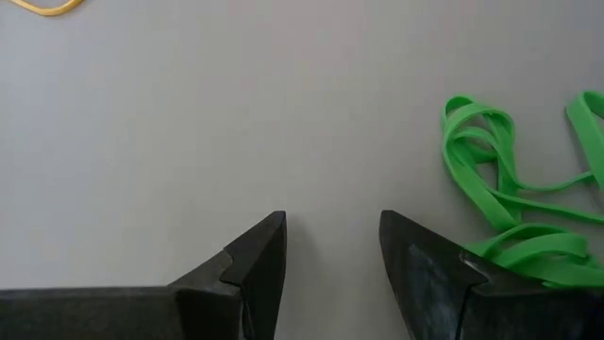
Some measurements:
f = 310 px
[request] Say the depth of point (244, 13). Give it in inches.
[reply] 6 in
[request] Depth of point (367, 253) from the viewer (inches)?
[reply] 4 in
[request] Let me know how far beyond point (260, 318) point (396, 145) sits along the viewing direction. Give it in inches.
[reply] 2 in
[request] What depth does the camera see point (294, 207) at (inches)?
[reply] 5 in
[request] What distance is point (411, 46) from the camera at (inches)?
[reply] 5 in
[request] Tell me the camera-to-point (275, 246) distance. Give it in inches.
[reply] 3 in
